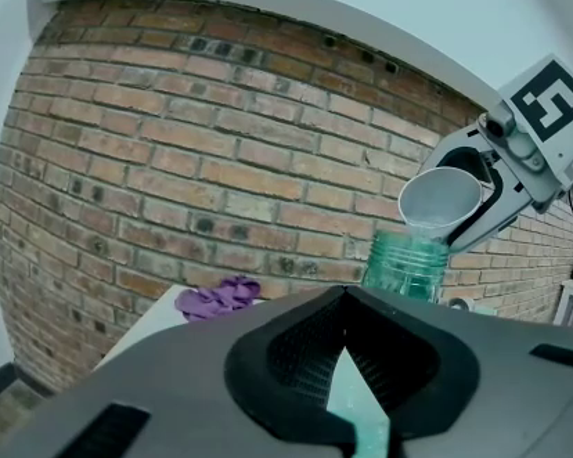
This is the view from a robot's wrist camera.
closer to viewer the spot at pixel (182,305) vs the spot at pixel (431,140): The spot at pixel (182,305).
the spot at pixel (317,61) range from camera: 416 millimeters.
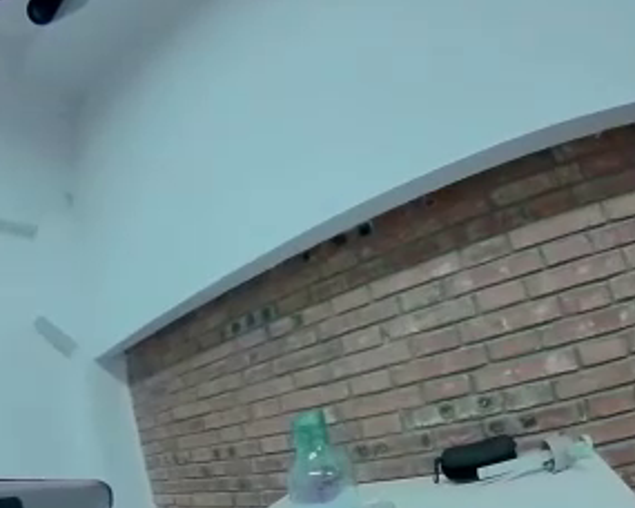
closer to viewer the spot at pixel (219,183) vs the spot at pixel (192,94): The spot at pixel (219,183).
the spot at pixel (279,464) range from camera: 874 millimeters.
